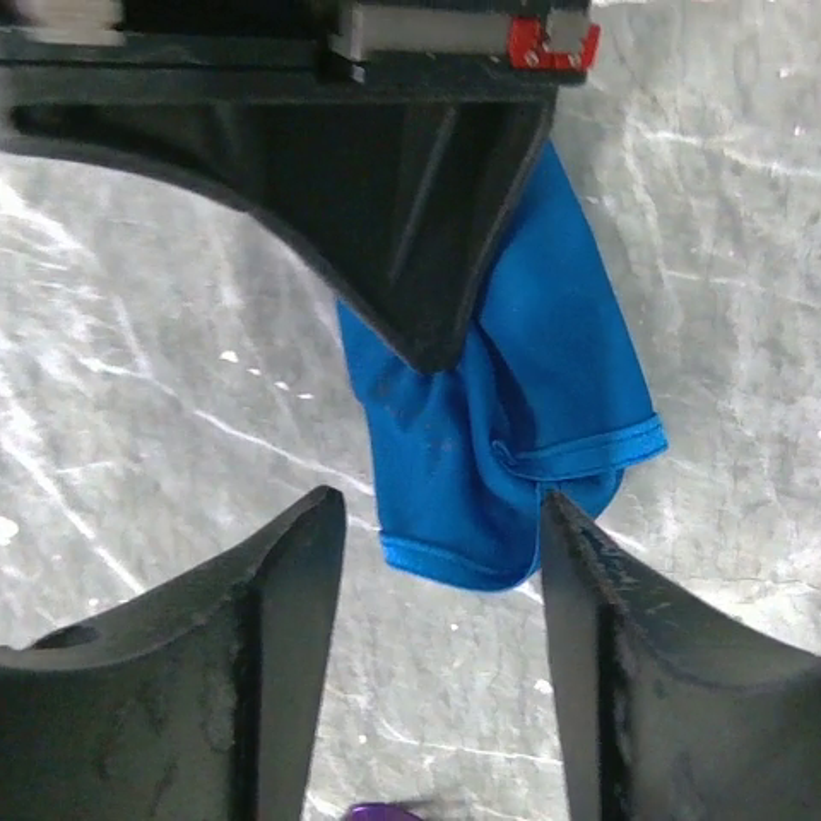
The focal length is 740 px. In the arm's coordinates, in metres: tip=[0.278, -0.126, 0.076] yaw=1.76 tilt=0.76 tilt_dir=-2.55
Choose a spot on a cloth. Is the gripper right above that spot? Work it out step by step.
Cloth: pixel (515, 426)
Going straight down, the gripper lands at: (506, 452)
Error right in the picture: about 0.001 m
Error up in the picture: about 0.006 m
Picture right, in the arm's axes = (cos(yaw), sin(yaw)) = (cos(1.76), sin(1.76)) = (-0.188, 0.982)
Picture up, in the arm's axes = (-sin(yaw), cos(yaw)) = (-0.982, -0.188)
Move = error right * picture right + error up * picture up = 0.001 * (-0.188, 0.982) + 0.006 * (-0.982, -0.188) = (-0.006, 0.000) m
New position = tip + move = (0.278, -0.126) + (-0.006, 0.000) = (0.272, -0.126) m
Distance to move = sqrt((-0.006)^2 + 0.000^2) = 0.006 m
Lined up (within 0.02 m)? 0.006 < 0.02, so yes
